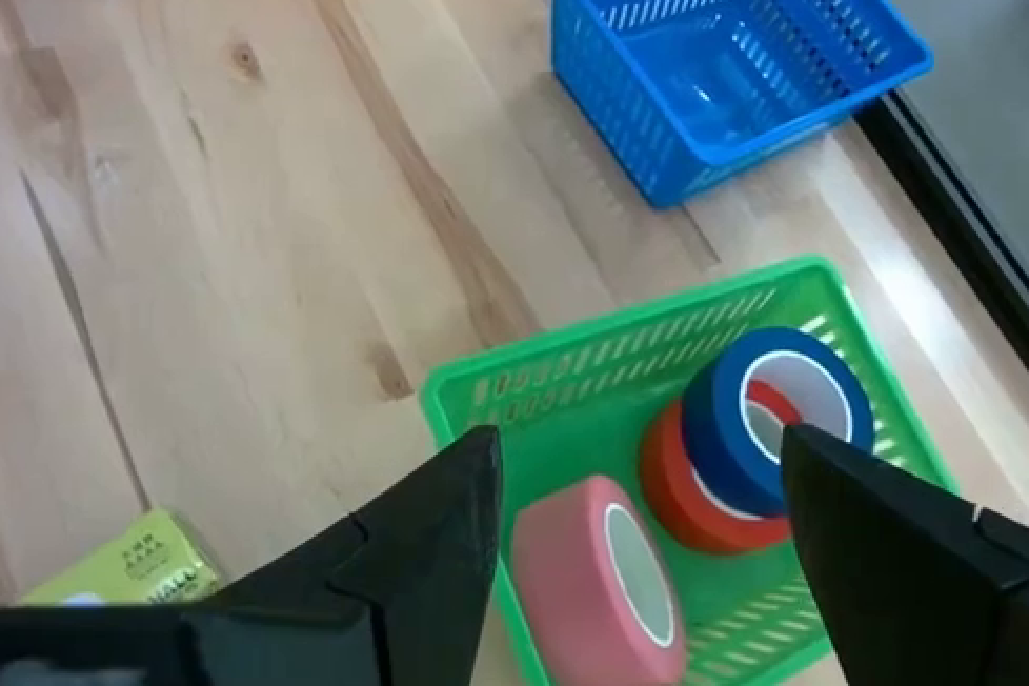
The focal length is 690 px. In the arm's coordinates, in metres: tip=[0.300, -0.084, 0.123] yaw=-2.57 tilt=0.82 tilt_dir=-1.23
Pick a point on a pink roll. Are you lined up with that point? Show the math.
Pink roll: at (598, 581)
Going straight down, the gripper lands at: (557, 540)
Offset right in the image: about 0.011 m
Offset up in the image: about -0.011 m
Image right, in the arm's axes = (cos(yaw), sin(yaw)) = (cos(-2.57), sin(-2.57)) = (-0.841, -0.541)
Image up, in the arm's axes = (-sin(yaw), cos(yaw)) = (0.541, -0.841)
Move = offset right * image right + offset up * image up = 0.011 * (-0.841, -0.541) + (-0.011) * (0.541, -0.841) = (-0.015, 0.003) m
Target = tip + move = (0.300, -0.084) + (-0.015, 0.003) = (0.285, -0.081) m
Distance to move = sqrt((-0.015)^2 + 0.003^2) = 0.015 m
Lined up (within 0.02 m)? 0.015 < 0.02, so yes
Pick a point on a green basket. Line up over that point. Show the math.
Green basket: at (556, 371)
Going straight down, the gripper lands at: (557, 540)
Offset right in the image: about 0.001 m
Offset up in the image: about 0.054 m
Image right, in the arm's axes = (cos(yaw), sin(yaw)) = (cos(-2.57), sin(-2.57)) = (-0.841, -0.541)
Image up, in the arm's axes = (-sin(yaw), cos(yaw)) = (0.541, -0.841)
Move = offset right * image right + offset up * image up = 0.001 * (-0.841, -0.541) + 0.054 * (0.541, -0.841) = (0.028, -0.046) m
Target = tip + move = (0.300, -0.084) + (0.028, -0.046) = (0.328, -0.130) m
Distance to move = sqrt(0.028^2 + (-0.046)^2) = 0.054 m
Lined up to begin with (within 0.02 m)? 0.054 >= 0.02, so no
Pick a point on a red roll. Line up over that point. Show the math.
Red roll: at (682, 487)
Going straight down, the gripper lands at: (557, 540)
Offset right in the image: about 0.048 m
Offset up in the image: about 0.024 m
Image right, in the arm's axes = (cos(yaw), sin(yaw)) = (cos(-2.57), sin(-2.57)) = (-0.841, -0.541)
Image up, in the arm's axes = (-sin(yaw), cos(yaw)) = (0.541, -0.841)
Move = offset right * image right + offset up * image up = 0.048 * (-0.841, -0.541) + 0.024 * (0.541, -0.841) = (-0.027, -0.046) m
Target = tip + move = (0.300, -0.084) + (-0.027, -0.046) = (0.273, -0.130) m
Distance to move = sqrt((-0.027)^2 + (-0.046)^2) = 0.053 m
Lined up to begin with (within 0.02 m)? 0.053 >= 0.02, so no
